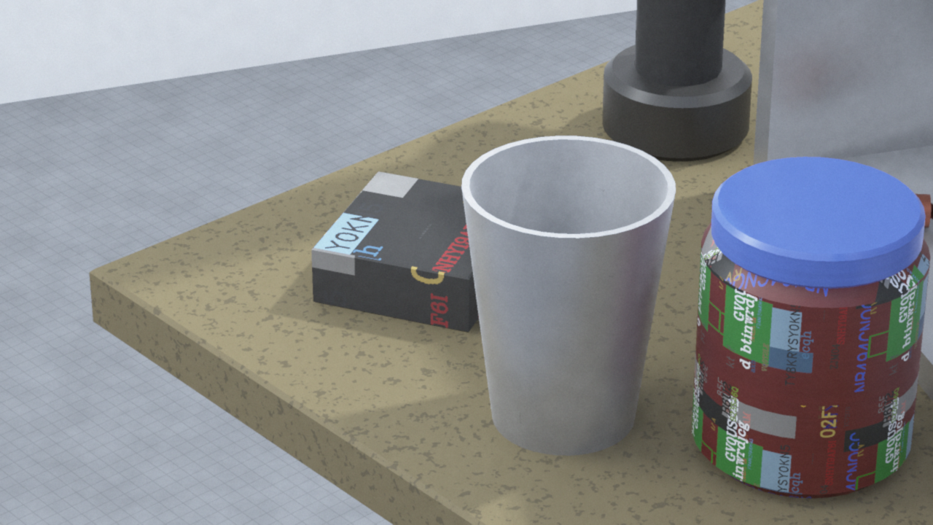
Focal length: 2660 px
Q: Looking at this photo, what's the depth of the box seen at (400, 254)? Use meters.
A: 1.16
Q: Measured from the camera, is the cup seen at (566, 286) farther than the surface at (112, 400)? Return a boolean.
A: False
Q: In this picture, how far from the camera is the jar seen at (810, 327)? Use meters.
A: 1.00
